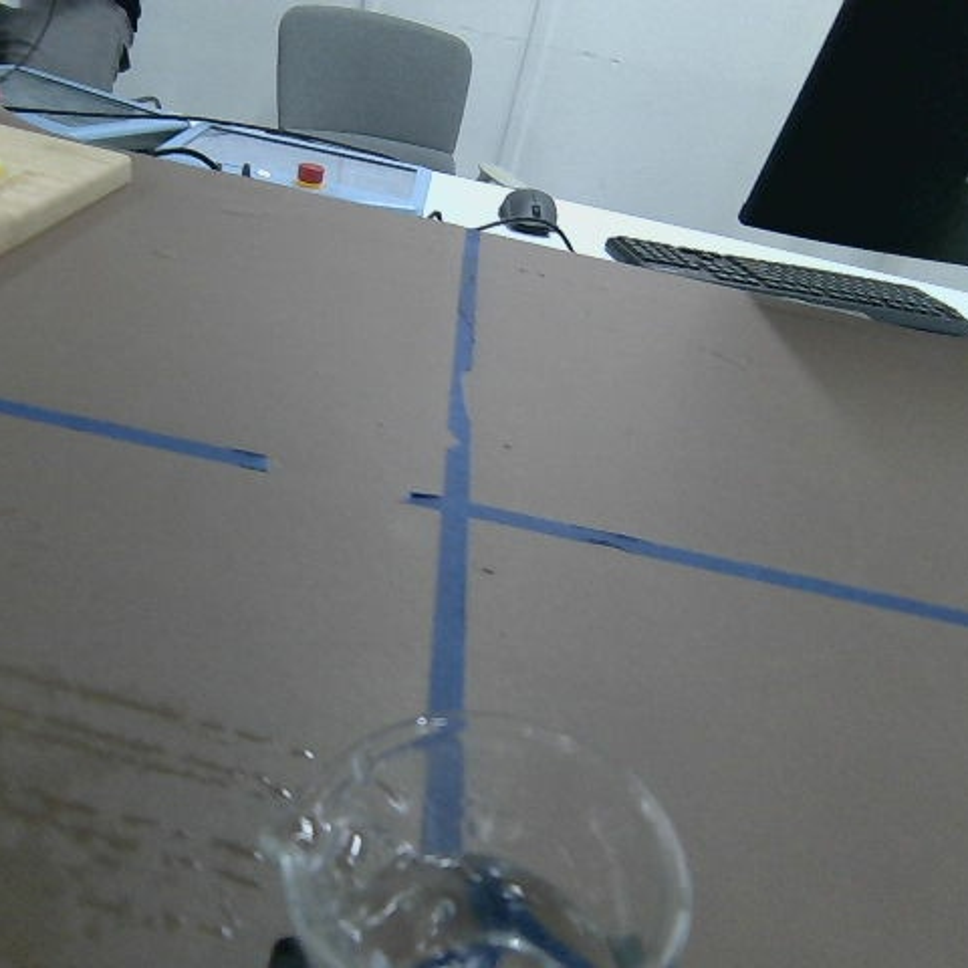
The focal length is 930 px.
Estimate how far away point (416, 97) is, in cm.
206.6
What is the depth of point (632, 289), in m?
0.646
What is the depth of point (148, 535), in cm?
29.4
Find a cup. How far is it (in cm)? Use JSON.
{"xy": [466, 837], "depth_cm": 21.5}
